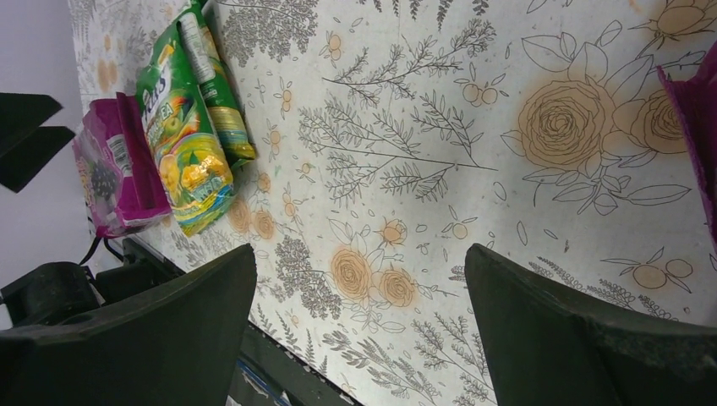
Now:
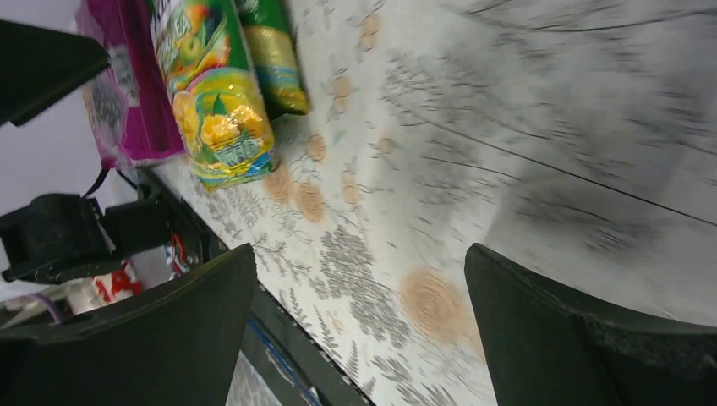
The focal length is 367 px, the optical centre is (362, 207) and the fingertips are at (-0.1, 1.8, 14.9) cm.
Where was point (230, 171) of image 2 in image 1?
[203, 205]
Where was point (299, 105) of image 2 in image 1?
[249, 154]
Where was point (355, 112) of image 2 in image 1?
[285, 151]
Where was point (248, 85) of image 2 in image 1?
[212, 142]
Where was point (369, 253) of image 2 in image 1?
[306, 249]
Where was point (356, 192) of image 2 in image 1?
[293, 206]
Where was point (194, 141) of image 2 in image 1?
[175, 189]
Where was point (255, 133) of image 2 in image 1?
[219, 172]
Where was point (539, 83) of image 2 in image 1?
[374, 111]
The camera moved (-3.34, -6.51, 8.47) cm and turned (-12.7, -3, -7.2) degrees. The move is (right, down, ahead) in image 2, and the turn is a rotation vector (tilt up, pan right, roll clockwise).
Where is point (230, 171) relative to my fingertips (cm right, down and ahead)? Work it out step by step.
In image 1: (203, 205)
Lens distortion: small
Corrected for the turn = (203, 205) rotated by (12.7, 3, 7.2) degrees = (227, 104)
Shift in y = 104 - 171 = -67 px
Pixels from centre = 104 - 207 = -103 px
Depth = (focal length * move down - pixels from centre * move ahead) / shift = (367 * (-6.51) - (-103) * 8.47) / (-67) = (-2389.17 - (-872.41)) / (-67) = -1516.76 / (-67) = 22.6 cm
Right of the camera = (x - centre x) * depth / focal length = (230 - 362) * 22.6 / 367 = -8.1 cm
Down from the camera = (y - centre y) * depth / focal length = (171 - 207) * 22.6 / 367 = -2.2 cm
From the fingertips = (right, down, depth) - fingertips = (-8.1, -2.2, 22.6) - (-0.1, 1.8, 14.9) = (-8.0, -4.0, 7.7) cm
Is that point where the fingertips would close? no
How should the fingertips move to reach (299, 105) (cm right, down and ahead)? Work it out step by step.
In image 1: (249, 154)
Lens distortion: small
Corrected for the turn = (249, 154) rotated by (12.7, 3, 7.2) degrees = (276, 55)
Shift in y = 55 - 105 = -50 px
Pixels from centre = 55 - 207 = -152 px
Depth = (focal length * move down - pixels from centre * move ahead) / shift = (367 * (-6.51) - (-152) * 8.47) / (-50) = (-2389.17 - (-1287.44)) / (-50) = -1101.73 / (-50) = 22.0 cm
Right of the camera = (x - centre x) * depth / focal length = (299 - 362) * 22.0 / 367 = -3.8 cm
Down from the camera = (y - centre y) * depth / focal length = (105 - 207) * 22.0 / 367 = -6.1 cm
From the fingertips = (right, down, depth) - fingertips = (-3.8, -6.1, 22.0) - (-0.1, 1.8, 14.9) = (-3.7, -7.9, 7.1) cm
Is that point where the fingertips would close? no
